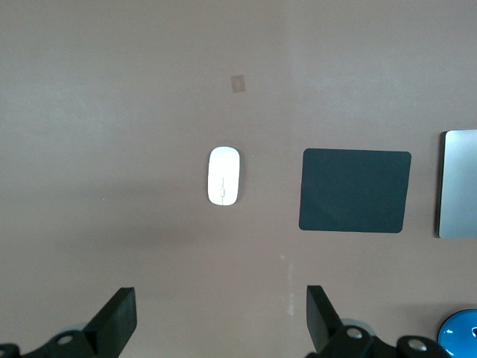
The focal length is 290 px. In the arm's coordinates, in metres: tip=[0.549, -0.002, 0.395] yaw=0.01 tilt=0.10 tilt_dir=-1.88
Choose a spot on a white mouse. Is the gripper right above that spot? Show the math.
White mouse: pixel (224, 162)
Where the gripper would land: (241, 177)
Gap right in the picture ≈ -0.031 m
Gap up in the picture ≈ 0.031 m
Picture right, in the arm's axes = (cos(yaw), sin(yaw)) = (cos(0.01), sin(0.01)) = (1.000, 0.010)
Picture up, in the arm's axes = (-sin(yaw), cos(yaw)) = (-0.010, 1.000)
Move = gap right × picture right + gap up × picture up = -0.031 × (1.000, 0.010) + 0.031 × (-0.010, 1.000) = (-0.031, 0.031) m
New position = tip + move = (0.549, -0.002) + (-0.031, 0.031) = (0.518, 0.029) m
Distance to move = √((-0.031)² + 0.031²) = 0.044 m
Lined up (within 0.02 m)? 0.044 ≥ 0.02, so no
